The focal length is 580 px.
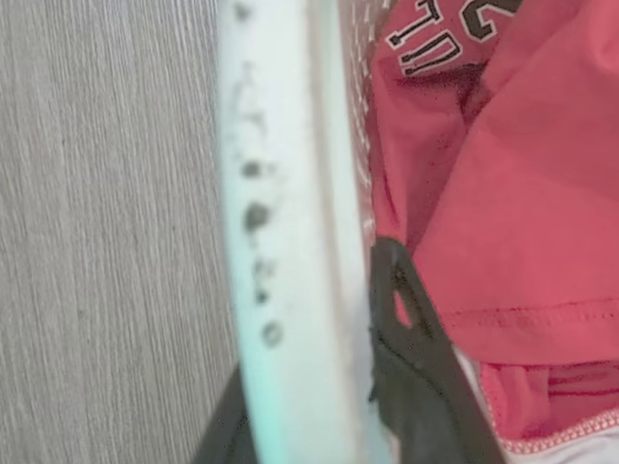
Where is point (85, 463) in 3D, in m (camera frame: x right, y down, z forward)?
(-0.140, 0.145, 0.386)

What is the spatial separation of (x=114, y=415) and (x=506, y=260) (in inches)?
12.29

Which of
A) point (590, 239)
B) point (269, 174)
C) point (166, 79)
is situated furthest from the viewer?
point (166, 79)

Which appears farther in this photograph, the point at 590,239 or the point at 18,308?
the point at 18,308

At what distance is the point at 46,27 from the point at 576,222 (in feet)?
1.161

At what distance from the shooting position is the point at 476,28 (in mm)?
164

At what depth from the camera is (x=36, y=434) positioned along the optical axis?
0.386 metres

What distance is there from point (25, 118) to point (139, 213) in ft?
0.309

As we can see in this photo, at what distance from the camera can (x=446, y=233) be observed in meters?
0.150

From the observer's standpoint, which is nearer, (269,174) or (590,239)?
(269,174)

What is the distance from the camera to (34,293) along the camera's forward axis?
380 millimetres

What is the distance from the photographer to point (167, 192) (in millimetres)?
373

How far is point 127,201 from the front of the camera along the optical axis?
0.374m

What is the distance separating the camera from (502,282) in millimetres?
148

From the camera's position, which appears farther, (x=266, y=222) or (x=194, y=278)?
(x=194, y=278)

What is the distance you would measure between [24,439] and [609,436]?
355 millimetres

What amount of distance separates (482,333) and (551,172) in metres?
0.046

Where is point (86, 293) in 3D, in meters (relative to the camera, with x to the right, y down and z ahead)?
(-0.139, 0.037, 0.379)

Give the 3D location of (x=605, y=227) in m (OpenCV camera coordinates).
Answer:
(0.075, -0.001, 0.139)

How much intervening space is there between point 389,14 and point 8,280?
317 mm

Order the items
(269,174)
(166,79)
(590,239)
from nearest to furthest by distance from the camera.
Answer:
(269,174)
(590,239)
(166,79)

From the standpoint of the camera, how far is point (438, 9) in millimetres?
163

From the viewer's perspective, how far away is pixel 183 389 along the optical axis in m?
0.380
